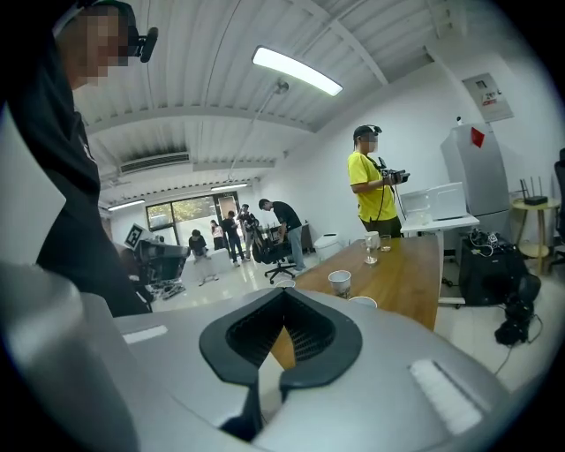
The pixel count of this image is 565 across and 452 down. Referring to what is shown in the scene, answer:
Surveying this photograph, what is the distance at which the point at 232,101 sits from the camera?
1.53 meters

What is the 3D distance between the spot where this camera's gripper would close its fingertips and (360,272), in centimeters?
58.1

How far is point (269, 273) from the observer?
265.6 centimetres

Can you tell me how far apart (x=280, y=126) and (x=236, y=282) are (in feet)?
10.55

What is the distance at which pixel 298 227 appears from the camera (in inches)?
90.71

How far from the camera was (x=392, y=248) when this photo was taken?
64.4cm

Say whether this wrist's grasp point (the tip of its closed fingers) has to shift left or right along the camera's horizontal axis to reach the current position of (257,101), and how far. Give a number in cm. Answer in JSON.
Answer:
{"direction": "left", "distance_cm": 40.4}

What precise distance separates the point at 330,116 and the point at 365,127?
181.9 cm

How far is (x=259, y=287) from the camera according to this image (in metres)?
2.15

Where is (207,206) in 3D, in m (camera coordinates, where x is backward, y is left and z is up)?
(-4.663, 2.886, 0.599)

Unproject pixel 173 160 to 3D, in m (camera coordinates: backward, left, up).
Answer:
(-1.959, 2.082, 1.166)

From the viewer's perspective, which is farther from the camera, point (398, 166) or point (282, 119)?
point (282, 119)

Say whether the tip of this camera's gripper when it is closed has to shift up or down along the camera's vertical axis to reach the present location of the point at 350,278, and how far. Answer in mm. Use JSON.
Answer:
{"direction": "down", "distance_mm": 132}

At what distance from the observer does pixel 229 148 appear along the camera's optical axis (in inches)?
108.61

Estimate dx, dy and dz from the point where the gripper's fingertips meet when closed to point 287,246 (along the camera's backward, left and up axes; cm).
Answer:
(-222.2, -7.4, -38.9)

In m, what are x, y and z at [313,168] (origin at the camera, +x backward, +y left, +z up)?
(-2.884, -0.692, 1.229)

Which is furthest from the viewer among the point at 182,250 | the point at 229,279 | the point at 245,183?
the point at 245,183

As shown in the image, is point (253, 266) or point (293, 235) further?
point (253, 266)

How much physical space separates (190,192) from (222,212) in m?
1.41

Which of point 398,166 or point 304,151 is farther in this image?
point 304,151

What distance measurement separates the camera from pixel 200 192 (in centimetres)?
435.9

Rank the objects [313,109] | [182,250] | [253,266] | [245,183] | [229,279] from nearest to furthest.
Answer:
[182,250], [313,109], [229,279], [253,266], [245,183]

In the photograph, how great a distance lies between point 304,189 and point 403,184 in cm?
217.9

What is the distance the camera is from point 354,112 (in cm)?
178.4

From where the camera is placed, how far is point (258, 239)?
2.31 meters

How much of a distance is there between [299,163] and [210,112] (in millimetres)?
2287

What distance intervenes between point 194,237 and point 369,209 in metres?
3.47
